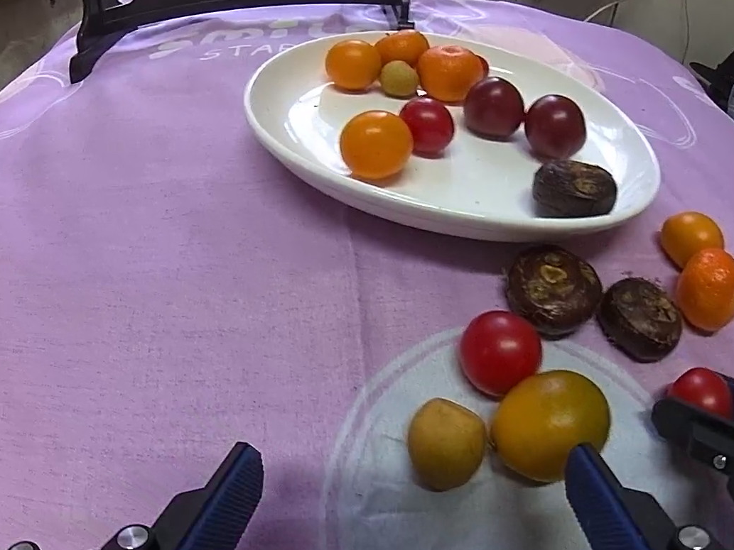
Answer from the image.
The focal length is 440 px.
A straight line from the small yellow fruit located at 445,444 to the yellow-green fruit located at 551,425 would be 0.033 metres long.
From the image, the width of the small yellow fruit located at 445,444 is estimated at 0.026 metres.
